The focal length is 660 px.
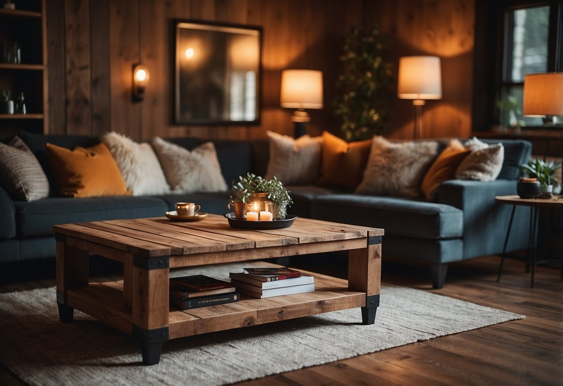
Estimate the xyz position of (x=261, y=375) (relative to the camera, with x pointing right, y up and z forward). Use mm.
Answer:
(-71, -651, 2359)

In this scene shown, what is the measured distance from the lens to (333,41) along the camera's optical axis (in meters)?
6.55

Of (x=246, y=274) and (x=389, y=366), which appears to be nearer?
(x=389, y=366)

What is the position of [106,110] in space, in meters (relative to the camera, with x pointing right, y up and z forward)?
(-1.37, 0.65, 5.20)

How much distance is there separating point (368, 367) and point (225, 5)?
13.4ft

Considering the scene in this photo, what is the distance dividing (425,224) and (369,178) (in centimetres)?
98

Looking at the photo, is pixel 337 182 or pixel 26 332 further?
pixel 337 182

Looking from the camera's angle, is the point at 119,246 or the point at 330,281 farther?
the point at 330,281

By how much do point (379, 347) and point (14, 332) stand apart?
1.56 meters

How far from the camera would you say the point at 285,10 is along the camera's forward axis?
6.19 m

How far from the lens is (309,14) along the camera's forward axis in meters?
6.36

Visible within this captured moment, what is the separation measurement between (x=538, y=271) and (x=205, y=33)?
326 centimetres

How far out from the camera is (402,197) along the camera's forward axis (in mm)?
4488

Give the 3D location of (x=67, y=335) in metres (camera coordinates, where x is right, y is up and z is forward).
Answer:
(-0.91, -0.60, 2.81)

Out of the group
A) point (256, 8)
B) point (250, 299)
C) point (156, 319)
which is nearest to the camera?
point (156, 319)

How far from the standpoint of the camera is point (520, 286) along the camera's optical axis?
3975mm

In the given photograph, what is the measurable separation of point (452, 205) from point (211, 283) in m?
1.85

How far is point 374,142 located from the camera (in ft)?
16.2

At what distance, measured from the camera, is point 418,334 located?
2.89m

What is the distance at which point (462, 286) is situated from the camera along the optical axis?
13.0 feet

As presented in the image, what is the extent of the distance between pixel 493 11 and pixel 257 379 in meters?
4.28

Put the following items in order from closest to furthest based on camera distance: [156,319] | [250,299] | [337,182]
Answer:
[156,319], [250,299], [337,182]

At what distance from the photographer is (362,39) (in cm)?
616
